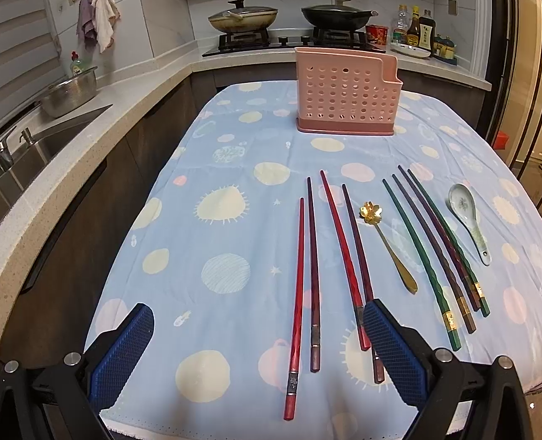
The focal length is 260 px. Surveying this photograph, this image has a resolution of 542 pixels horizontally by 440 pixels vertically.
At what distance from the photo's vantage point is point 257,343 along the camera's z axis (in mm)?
196

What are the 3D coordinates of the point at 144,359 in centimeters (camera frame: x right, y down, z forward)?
(-11.1, 12.3, 18.3)

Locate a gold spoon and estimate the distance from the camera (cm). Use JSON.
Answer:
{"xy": [389, 245], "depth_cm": 25.8}

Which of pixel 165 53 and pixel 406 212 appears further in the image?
pixel 165 53

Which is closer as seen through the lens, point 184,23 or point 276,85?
point 276,85

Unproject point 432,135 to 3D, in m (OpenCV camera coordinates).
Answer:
(0.335, -0.177, 0.435)

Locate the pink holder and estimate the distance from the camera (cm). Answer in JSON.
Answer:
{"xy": [345, 95], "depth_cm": 37.8}

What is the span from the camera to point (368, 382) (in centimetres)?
16.4

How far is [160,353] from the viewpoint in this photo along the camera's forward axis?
188 mm

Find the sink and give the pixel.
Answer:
(1, 203)

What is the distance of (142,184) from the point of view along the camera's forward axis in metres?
0.579

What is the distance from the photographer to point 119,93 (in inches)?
25.25

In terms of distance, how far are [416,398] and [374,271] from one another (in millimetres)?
189

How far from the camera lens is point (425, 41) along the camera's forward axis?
34.76 inches

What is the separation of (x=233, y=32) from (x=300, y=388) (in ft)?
4.093

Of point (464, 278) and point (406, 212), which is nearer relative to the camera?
point (464, 278)

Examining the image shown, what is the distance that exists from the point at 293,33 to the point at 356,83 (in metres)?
1.144

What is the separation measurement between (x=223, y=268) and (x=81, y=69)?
1.113 metres

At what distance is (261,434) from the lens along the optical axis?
0.462ft

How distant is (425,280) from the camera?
8.80 inches
